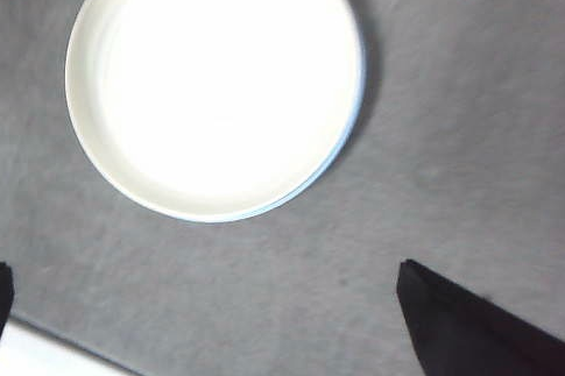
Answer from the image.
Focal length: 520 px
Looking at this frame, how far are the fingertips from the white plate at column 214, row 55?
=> 28 cm
